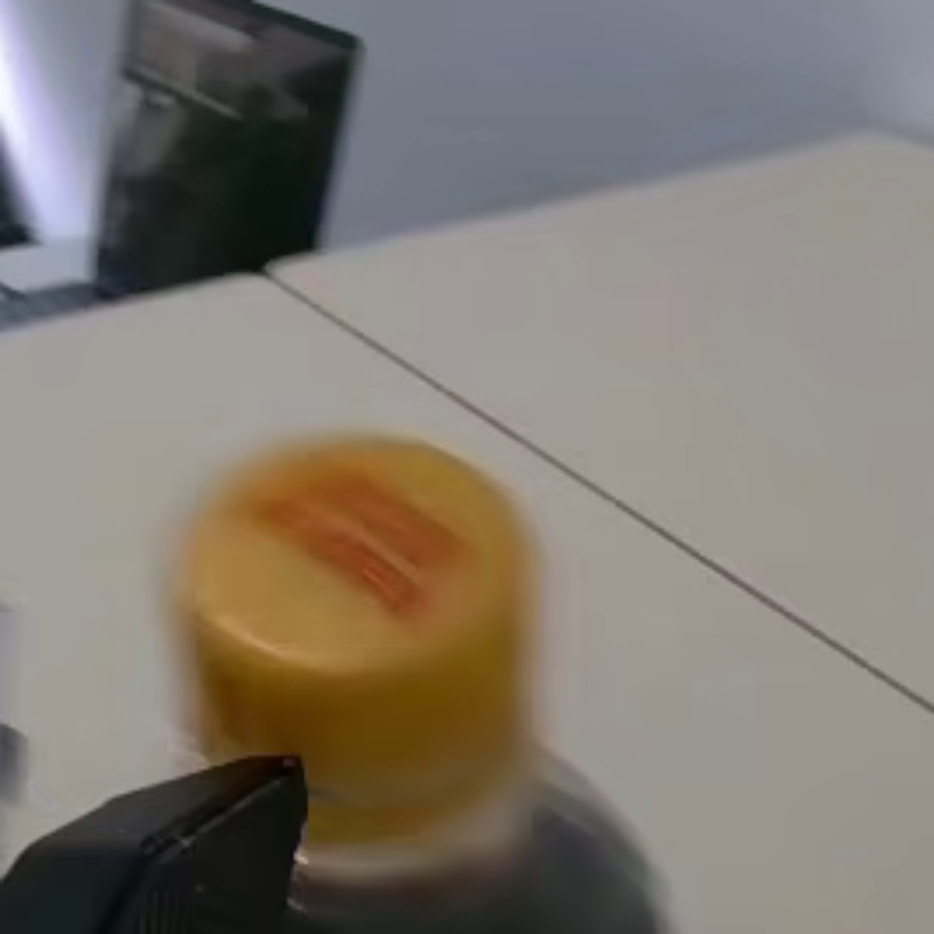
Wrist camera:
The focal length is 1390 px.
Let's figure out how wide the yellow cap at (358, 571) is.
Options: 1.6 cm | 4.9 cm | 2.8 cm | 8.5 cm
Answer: 2.8 cm
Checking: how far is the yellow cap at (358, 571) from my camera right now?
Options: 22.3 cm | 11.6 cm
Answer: 11.6 cm
